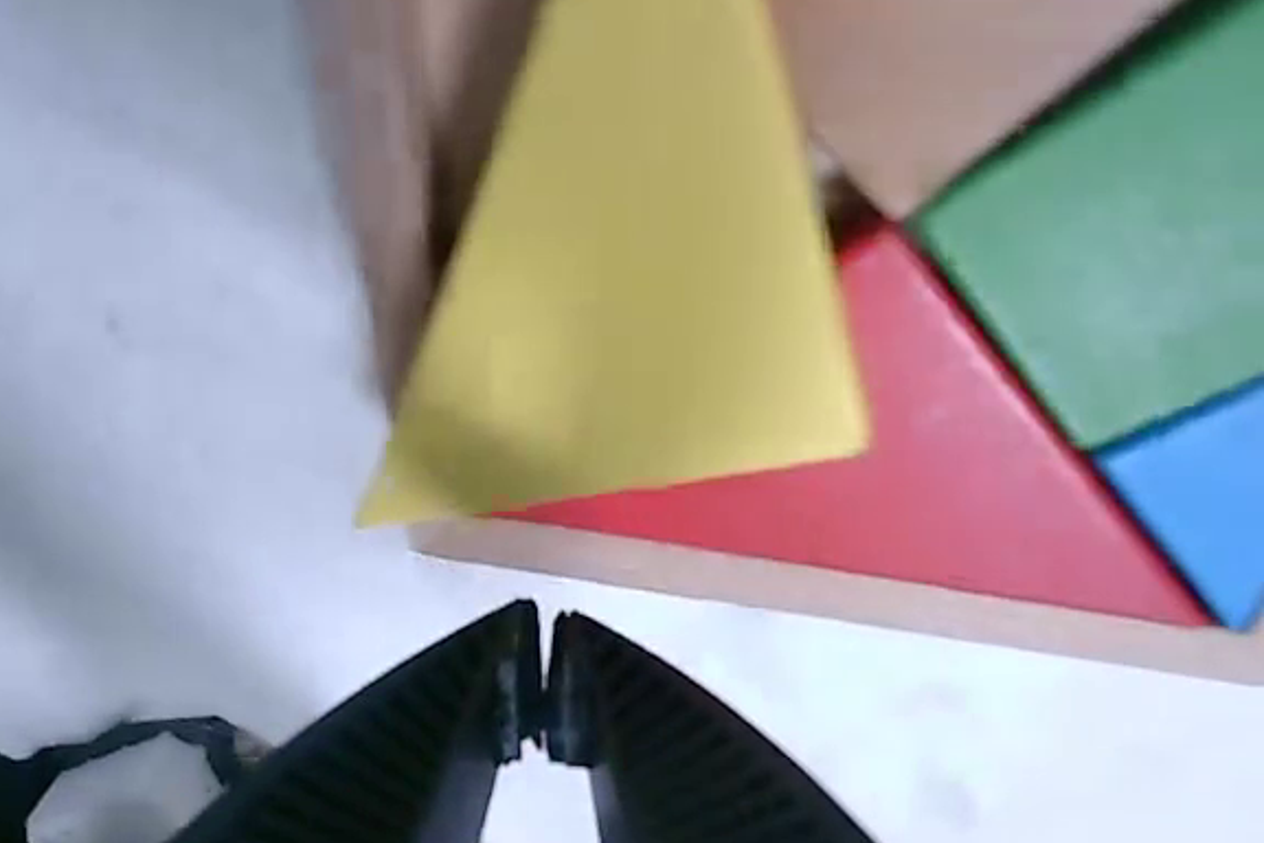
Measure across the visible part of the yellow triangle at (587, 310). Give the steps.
Real span: about 5.7 cm
Opposite edges: (542, 12), (614, 487)
Span in pixels = sqrt((614 - 542)^2 + (487 - 12)^2) = 480 px
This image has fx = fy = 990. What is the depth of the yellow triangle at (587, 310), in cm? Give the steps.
Distance = focal length * real span / span in pixels = 990 * 5.7 / 480 = 11.8 cm
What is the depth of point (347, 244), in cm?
12.4
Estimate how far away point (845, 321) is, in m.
0.11
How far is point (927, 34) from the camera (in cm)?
9.1
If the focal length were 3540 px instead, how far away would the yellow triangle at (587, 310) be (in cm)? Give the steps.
Distance = focal length * real span / span in pixels = 3540 * 5.7 / 480 = 42.0 cm
